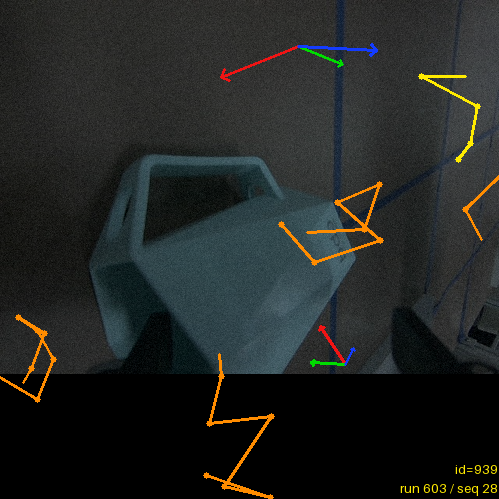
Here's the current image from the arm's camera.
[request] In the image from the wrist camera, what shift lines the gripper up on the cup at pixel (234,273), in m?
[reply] Left by 0.019 m, up by 0.030 m.
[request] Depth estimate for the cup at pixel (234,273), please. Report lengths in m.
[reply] About 0.131 m.
